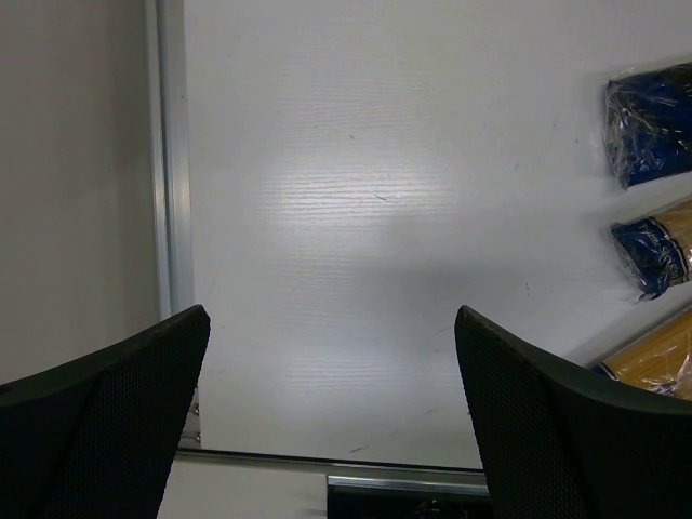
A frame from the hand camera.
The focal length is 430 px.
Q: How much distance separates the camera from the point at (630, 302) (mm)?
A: 348 millimeters.
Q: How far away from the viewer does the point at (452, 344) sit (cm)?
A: Maybe 37.1 centimeters.
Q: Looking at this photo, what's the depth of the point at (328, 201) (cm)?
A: Around 37.2 centimeters.
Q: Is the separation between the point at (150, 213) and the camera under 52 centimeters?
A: yes
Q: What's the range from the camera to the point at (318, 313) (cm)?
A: Maybe 38.3 centimeters.
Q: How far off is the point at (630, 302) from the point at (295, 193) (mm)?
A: ~297 millimeters
